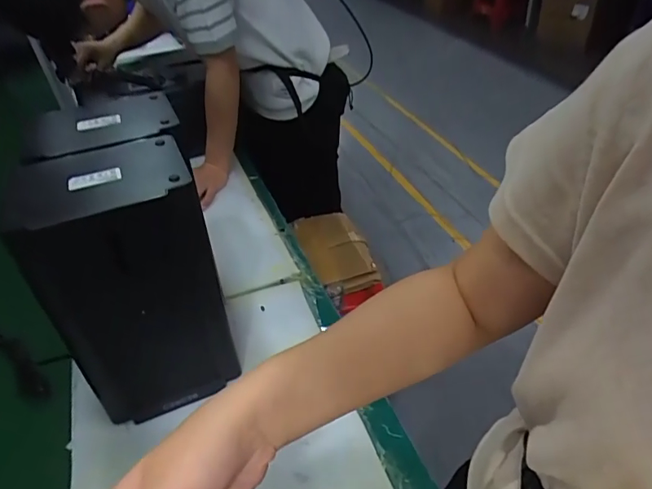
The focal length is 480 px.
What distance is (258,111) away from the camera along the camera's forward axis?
1.25 meters

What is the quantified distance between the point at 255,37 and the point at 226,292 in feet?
1.94

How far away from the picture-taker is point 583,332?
0.825 ft

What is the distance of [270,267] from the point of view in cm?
93.1

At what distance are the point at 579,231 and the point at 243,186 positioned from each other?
37.32 inches

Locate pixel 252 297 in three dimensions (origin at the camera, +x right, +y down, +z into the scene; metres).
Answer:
(-0.133, 0.096, 0.871)

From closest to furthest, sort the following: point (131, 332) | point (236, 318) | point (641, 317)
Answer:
point (641, 317) < point (131, 332) < point (236, 318)

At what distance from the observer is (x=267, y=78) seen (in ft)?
3.85

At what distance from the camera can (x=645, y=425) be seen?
0.22 meters

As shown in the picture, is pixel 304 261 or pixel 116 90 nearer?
pixel 304 261

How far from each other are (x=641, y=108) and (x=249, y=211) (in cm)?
88.4

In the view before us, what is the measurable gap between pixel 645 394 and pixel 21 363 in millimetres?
868

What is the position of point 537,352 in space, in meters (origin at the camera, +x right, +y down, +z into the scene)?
(0.136, 0.069, 0.306)

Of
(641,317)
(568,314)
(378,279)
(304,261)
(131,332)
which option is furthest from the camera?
(378,279)

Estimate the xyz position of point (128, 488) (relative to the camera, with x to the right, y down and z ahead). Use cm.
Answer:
(-10.3, 12.7, 25.2)

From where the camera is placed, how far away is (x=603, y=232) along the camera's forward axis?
0.23 meters

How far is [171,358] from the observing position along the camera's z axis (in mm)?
639

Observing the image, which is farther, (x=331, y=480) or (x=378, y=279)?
(x=378, y=279)

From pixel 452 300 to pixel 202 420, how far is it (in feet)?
0.68

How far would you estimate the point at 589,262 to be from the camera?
0.783 ft

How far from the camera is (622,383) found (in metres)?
0.23

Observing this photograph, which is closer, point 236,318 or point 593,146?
point 593,146

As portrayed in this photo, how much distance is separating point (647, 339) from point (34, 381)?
0.82 m
